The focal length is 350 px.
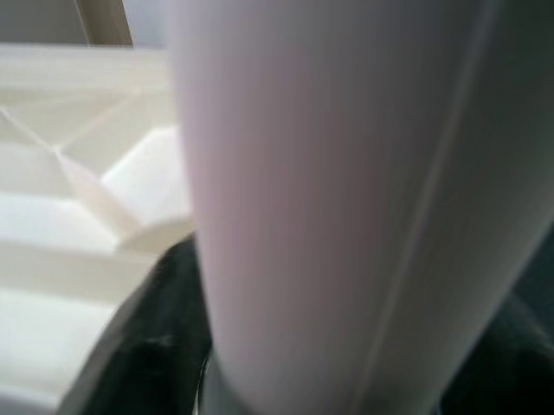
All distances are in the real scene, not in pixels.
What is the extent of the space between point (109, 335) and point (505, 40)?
0.071 m

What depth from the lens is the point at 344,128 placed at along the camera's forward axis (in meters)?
0.044

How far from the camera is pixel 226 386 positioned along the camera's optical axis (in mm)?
63

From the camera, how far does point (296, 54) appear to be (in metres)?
0.042

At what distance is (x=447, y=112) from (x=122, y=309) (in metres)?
0.060

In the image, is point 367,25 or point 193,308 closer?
point 367,25

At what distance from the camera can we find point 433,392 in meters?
0.062

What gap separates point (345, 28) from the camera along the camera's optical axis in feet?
0.129

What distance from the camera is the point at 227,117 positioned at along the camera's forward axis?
2.00 inches

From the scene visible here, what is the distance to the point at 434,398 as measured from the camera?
0.063 m

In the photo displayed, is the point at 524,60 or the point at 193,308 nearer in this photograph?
the point at 524,60

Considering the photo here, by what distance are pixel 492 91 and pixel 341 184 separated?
0.021 metres

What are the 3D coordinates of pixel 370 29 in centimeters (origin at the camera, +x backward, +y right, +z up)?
(-3.9, 1.0, 1.9)

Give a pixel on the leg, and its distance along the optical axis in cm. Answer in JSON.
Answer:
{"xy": [329, 199], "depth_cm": 4.8}

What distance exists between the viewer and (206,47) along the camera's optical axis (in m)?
0.049

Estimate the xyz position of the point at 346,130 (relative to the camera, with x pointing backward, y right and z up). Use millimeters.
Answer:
(-44, 9, 9)
